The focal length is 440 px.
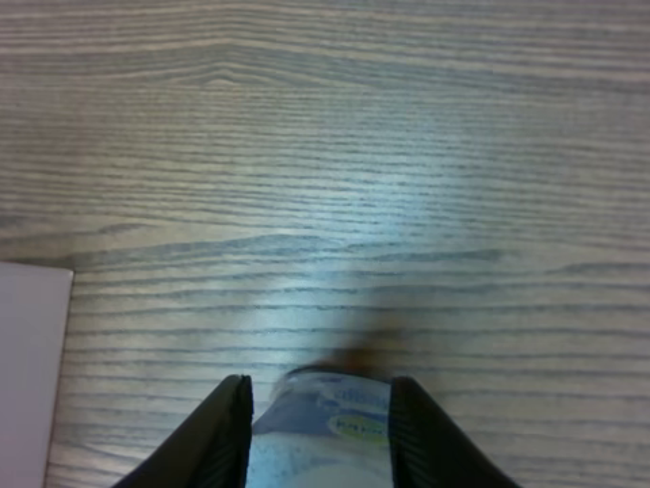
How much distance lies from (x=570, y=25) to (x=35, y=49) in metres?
0.29

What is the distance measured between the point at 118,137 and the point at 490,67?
0.663 ft

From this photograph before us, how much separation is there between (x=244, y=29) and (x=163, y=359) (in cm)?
18.4

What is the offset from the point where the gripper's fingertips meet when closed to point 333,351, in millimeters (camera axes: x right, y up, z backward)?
(7, -20, -127)

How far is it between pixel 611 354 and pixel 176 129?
0.25 meters

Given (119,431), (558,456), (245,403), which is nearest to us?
(245,403)

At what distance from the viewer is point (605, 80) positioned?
0.711 ft

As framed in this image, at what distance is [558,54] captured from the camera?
22.0cm

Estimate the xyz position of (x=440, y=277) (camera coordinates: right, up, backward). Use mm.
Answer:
(57, -16, -219)

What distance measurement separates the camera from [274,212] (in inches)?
9.04

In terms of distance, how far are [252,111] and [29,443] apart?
0.22 metres

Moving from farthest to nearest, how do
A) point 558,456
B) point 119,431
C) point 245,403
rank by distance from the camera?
point 119,431 → point 558,456 → point 245,403

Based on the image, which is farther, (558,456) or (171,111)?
(171,111)

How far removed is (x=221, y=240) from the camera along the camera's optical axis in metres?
0.23

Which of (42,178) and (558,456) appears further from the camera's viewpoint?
(42,178)

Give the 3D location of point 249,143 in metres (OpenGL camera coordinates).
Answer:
(-0.040, 0.054, -0.233)

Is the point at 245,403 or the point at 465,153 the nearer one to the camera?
the point at 245,403

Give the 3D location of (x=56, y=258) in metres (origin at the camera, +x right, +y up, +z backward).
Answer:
(-0.150, -0.008, -0.240)

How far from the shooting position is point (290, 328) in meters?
0.23

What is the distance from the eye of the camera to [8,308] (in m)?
0.24

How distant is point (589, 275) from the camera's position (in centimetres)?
21.2

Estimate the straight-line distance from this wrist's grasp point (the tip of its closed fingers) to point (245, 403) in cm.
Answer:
1.5

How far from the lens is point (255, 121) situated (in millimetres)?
234

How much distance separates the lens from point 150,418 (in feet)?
0.75

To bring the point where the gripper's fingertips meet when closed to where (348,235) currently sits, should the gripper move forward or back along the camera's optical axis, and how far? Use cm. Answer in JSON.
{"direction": "forward", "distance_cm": 13.0}

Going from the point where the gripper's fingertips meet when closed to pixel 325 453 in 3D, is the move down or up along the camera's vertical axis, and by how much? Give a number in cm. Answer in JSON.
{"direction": "down", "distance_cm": 2.8}

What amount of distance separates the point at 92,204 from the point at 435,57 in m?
0.20
